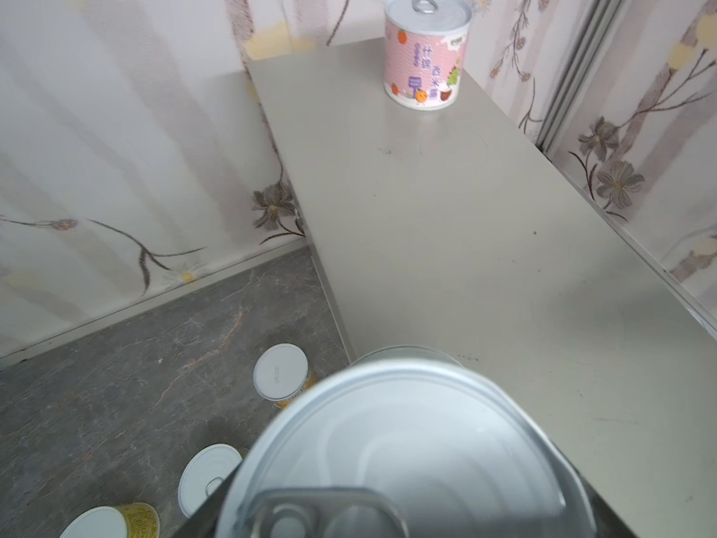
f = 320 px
Distance of the counter at 472,243 from camera < 50 centimetres?
yep
If I'm looking through this camera, how far away is the pink can at 425,55, in cm? Leave out the unit.
25.4
Looking at this photo, is point 486,170 farther from the camera than point 152,27?
nope
Is distance camera to point 644,141 smaller than 100 centimetres?
yep
